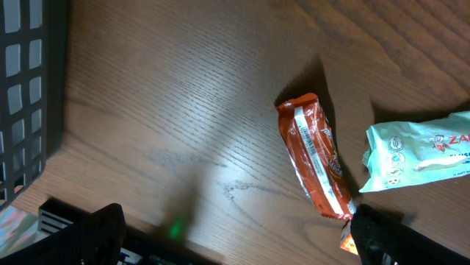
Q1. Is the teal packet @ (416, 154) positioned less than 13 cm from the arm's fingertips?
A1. no

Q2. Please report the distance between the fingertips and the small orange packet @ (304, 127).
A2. Around 0.158 m, I'd say.

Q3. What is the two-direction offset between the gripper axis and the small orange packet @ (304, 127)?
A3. Move 0.067 m to the right and 0.026 m down.

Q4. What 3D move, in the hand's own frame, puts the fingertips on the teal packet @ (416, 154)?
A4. The hand-frame displacement from the fingertips to the teal packet @ (416, 154) is 0.163 m to the right, 0.040 m down and 0.113 m forward.

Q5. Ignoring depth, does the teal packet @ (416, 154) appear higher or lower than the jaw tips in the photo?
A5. The teal packet @ (416, 154) is higher in the photo.

